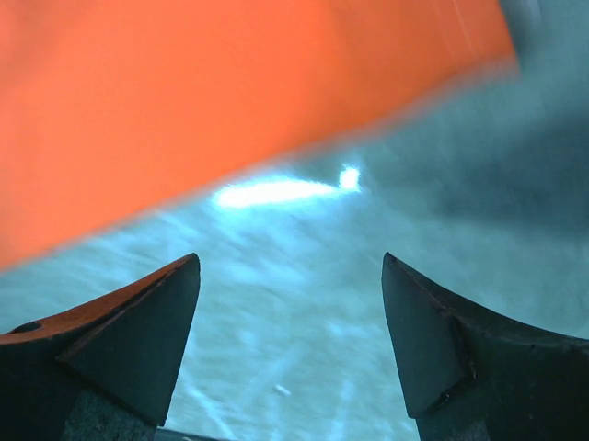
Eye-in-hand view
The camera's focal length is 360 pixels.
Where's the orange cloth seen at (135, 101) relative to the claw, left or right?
left

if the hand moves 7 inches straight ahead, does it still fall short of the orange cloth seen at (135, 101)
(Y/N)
N

